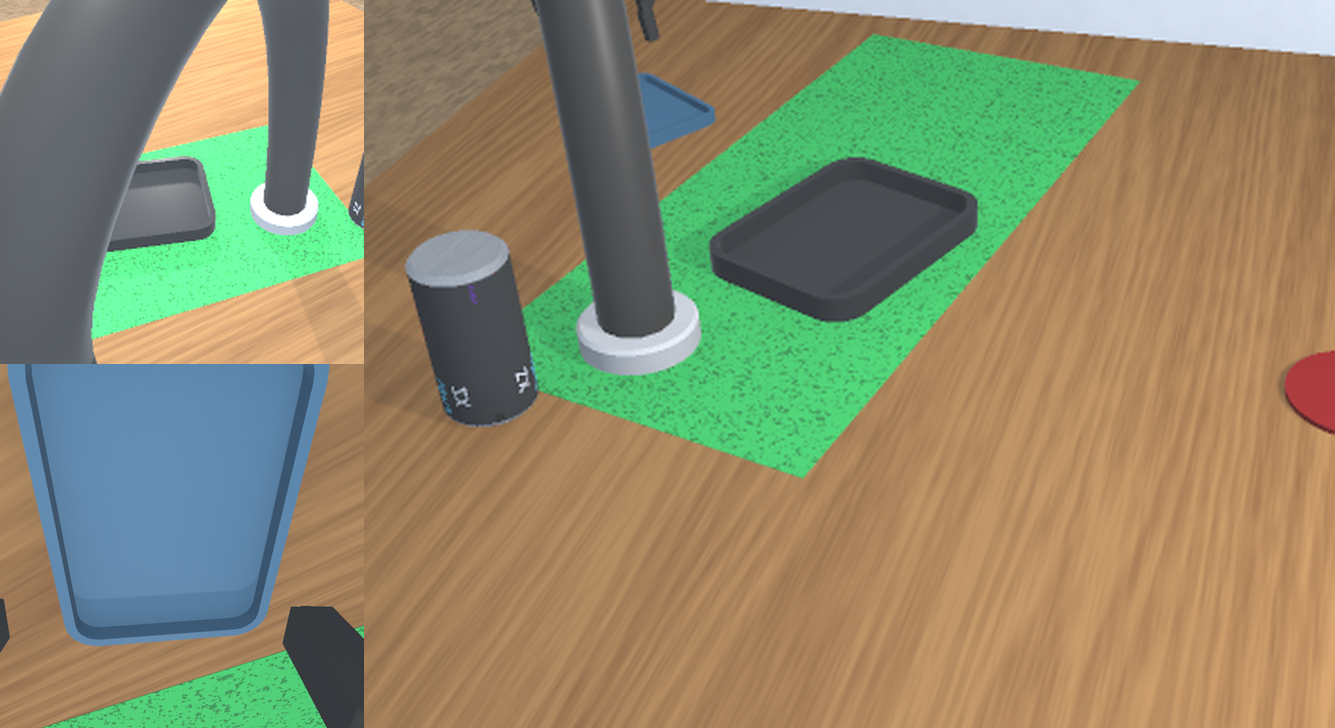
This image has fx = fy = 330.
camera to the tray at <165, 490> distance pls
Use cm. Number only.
12.6
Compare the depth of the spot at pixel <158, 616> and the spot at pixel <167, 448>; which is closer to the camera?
spot at pixel <167, 448>
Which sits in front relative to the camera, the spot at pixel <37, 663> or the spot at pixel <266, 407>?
spot at pixel <266, 407>
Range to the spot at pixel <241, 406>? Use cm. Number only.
11.3
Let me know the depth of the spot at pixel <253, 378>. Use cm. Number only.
10.9
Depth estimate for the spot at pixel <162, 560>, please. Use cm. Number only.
14.5
